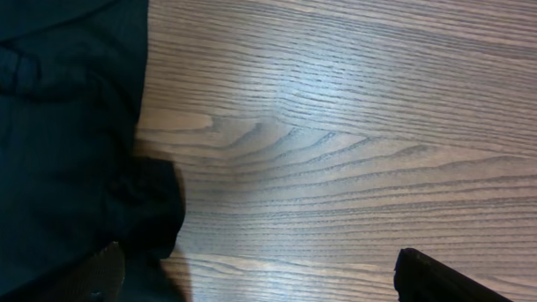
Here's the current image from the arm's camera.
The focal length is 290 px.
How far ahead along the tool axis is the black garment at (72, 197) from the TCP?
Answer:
I'd say 10.2 centimeters.
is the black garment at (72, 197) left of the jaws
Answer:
Yes
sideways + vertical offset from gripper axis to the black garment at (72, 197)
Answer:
The gripper should go 13.7 centimeters to the left and 4.5 centimeters down.
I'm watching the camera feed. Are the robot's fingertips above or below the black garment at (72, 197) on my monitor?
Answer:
In the photo, the robot's fingertips are below the black garment at (72, 197).
